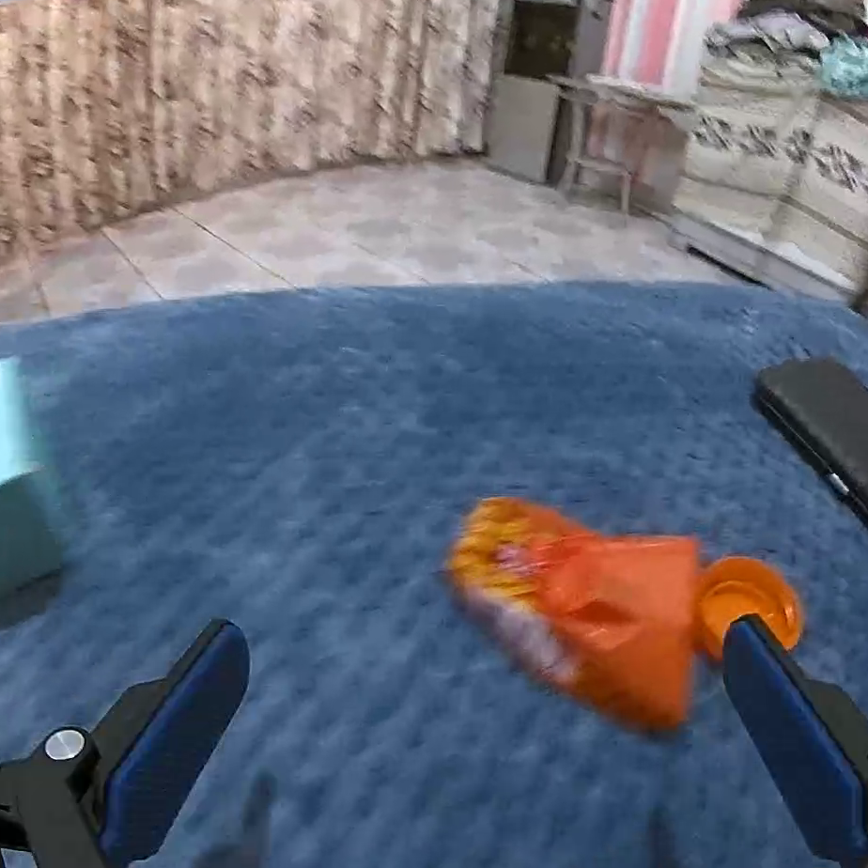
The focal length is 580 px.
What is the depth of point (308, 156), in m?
2.185
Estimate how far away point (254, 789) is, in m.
0.127
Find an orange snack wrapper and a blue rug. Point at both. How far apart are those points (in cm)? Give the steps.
Orange snack wrapper: at (594, 612), depth ≈ 16.3 cm
Blue rug: at (275, 463), depth ≈ 20.8 cm
Offset across the image ≈ 11.8 cm
Depth offset = 20.8 − 16.3 = 4.5 cm
Straight-line distance = √(offset across the image² + depth offset²) = √(11.8² + 4.5²) = 12.6 cm
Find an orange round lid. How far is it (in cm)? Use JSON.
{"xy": [740, 586], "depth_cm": 18.8}
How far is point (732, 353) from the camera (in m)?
0.304
